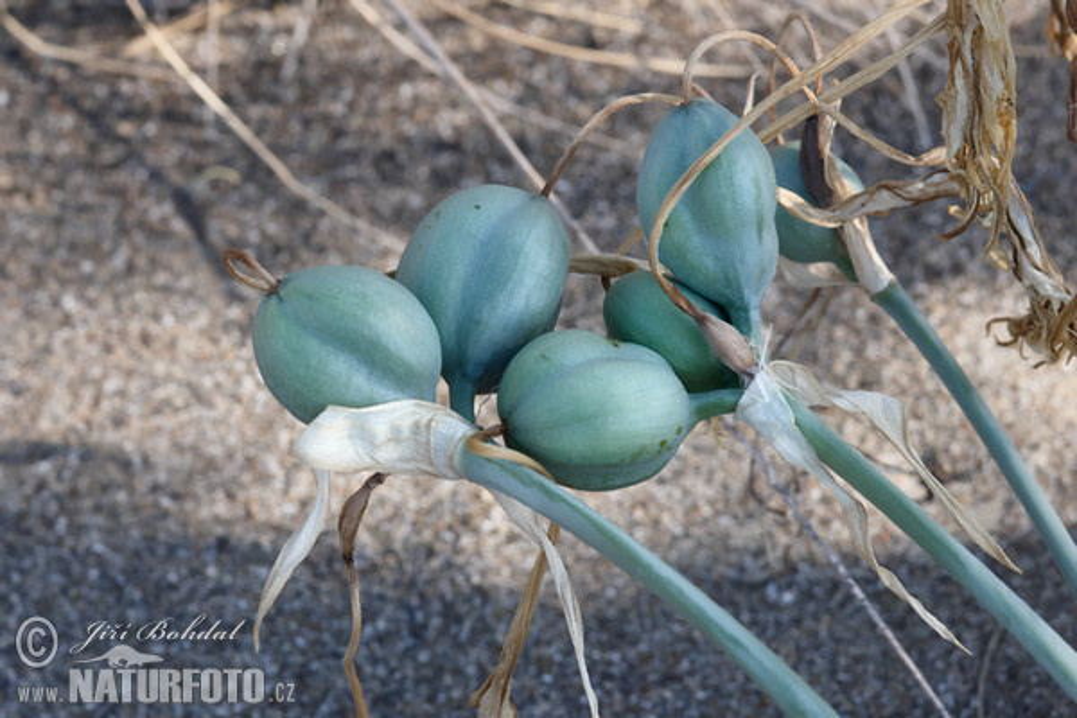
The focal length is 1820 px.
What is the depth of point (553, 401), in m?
0.298
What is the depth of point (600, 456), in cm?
29.9
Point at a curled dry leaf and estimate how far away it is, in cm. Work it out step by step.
Pixel: (805, 458)
Endpoints: (751, 386), (966, 652)
Apparent span = √((966 − 751)² + (652 − 386)²) = 342 px
True span ≈ 5.7 cm
Depth = focal length × true span ÷ apparent span = 1820 × 5.7 ÷ 342 = 30.3 cm
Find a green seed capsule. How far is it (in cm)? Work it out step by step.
Pixel: (713, 210)
Endpoints: (684, 105), (751, 336)
Apparent span = √((751 − 684)² + (336 − 105)²) = 241 px
True span ≈ 4.2 cm
Depth = focal length × true span ÷ apparent span = 1820 × 4.2 ÷ 241 = 31.7 cm
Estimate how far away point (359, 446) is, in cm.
29.8
